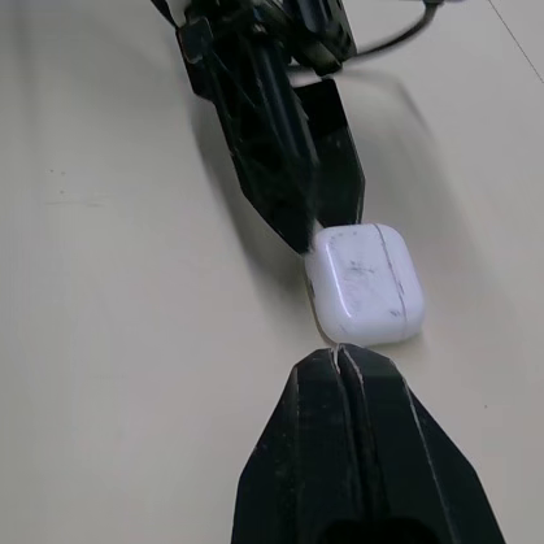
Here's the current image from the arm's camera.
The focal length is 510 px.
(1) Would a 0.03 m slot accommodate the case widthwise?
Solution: no
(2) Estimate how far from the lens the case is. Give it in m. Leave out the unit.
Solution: 0.201
